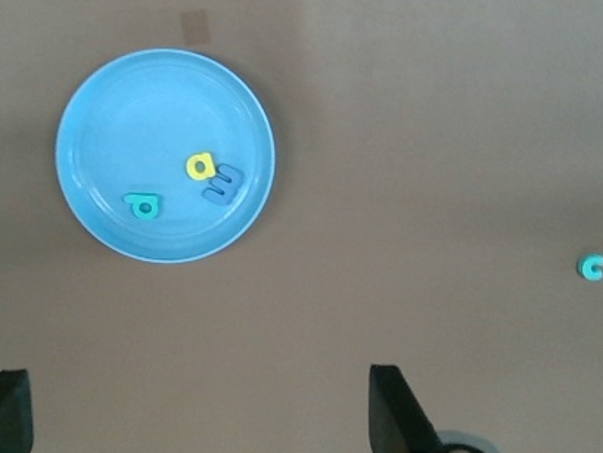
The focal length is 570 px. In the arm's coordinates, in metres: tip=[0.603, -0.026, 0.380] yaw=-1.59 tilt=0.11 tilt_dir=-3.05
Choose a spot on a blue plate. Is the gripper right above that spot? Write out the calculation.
Blue plate: at (118, 120)
Spot straight below the gripper: (223, 150)
Error right in the picture ≈ -0.097 m
Error up in the picture ≈ 0.031 m
Picture right, in the arm's axes = (cos(yaw), sin(yaw)) = (cos(-1.59), sin(-1.59)) = (-0.019, -1.000)
Picture up, in the arm's axes = (-sin(yaw), cos(yaw)) = (1.000, -0.019)
Move = error right × picture right + error up × picture up = -0.097 × (-0.019, -1.000) + 0.031 × (1.000, -0.019) = (0.033, 0.096) m
Target = tip + move = (0.603, -0.026) + (0.033, 0.096) = (0.636, 0.070) m
Length of the move = √(0.033² + 0.096²) = 0.102 m
Lined up (within 0.02 m)? 0.102 ≥ 0.02, so no
